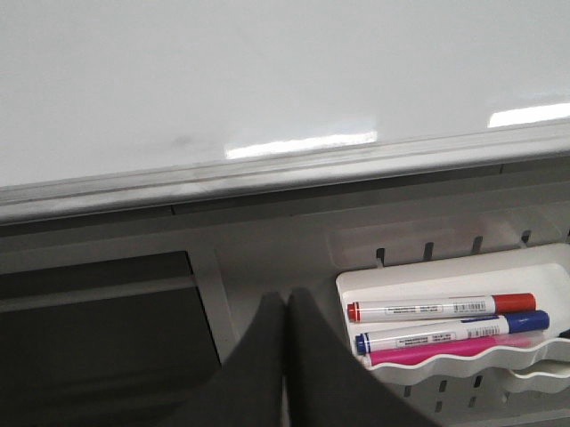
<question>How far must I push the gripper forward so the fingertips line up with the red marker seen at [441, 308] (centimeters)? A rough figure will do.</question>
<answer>20 cm</answer>
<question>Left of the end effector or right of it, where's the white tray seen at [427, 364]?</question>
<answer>right</answer>
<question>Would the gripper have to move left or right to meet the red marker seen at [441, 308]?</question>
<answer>right</answer>
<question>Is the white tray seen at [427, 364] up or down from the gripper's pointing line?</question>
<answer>down</answer>
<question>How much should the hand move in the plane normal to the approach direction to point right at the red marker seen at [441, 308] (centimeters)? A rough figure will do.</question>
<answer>right: 12 cm, then down: 13 cm</answer>
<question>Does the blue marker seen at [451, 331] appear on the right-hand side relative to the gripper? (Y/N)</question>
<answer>Y</answer>
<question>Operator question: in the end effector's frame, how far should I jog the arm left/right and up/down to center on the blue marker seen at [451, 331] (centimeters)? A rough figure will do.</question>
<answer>right: 12 cm, then down: 14 cm</answer>
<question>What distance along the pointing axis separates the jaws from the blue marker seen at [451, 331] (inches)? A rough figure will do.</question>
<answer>7 in</answer>
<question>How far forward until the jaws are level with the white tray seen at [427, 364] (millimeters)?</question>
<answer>151 mm</answer>
